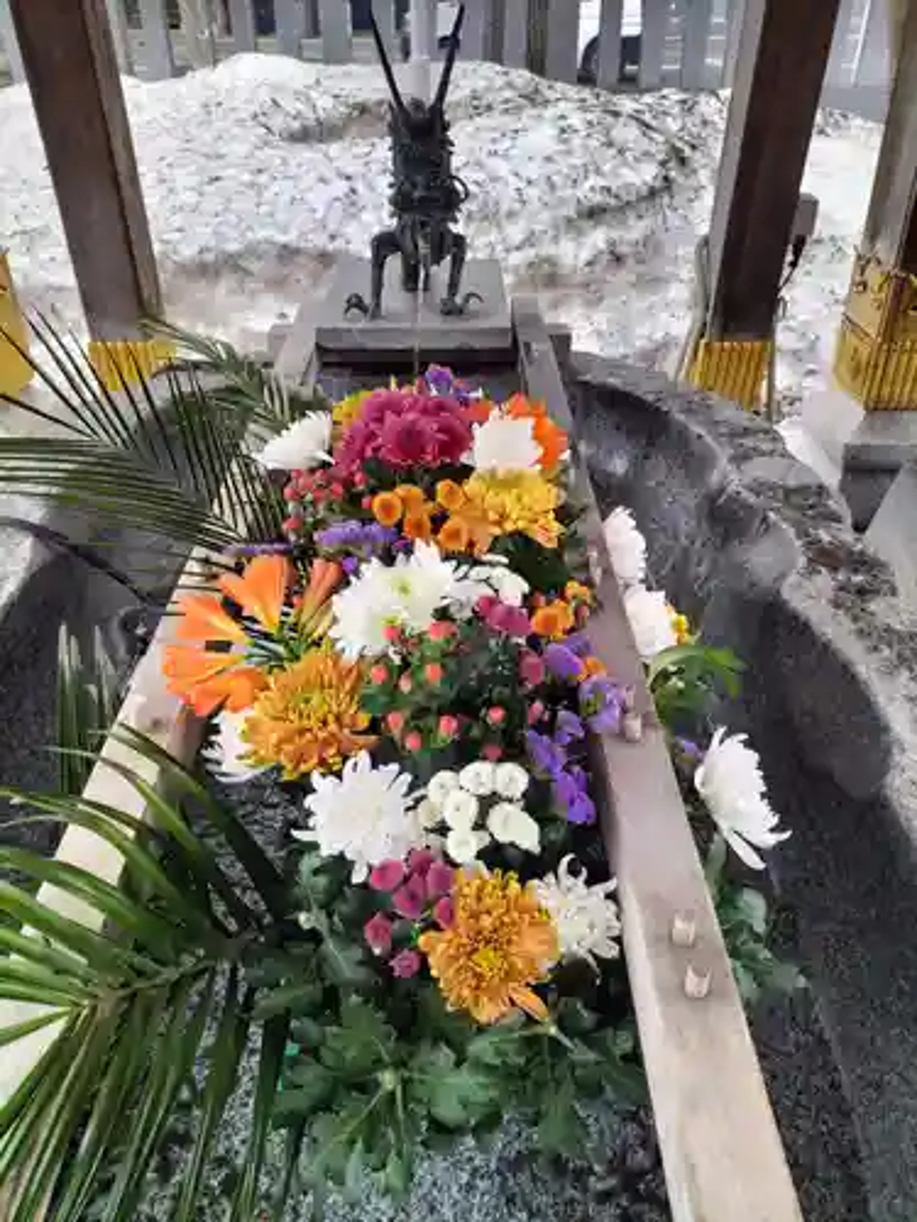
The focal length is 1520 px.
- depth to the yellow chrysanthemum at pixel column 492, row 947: 120 cm.
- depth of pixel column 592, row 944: 126 cm.
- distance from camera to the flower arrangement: 131 cm.
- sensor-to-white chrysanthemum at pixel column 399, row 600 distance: 134 cm.
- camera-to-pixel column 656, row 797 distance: 135 cm.
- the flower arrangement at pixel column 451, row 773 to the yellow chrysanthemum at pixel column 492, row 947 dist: 17 cm.
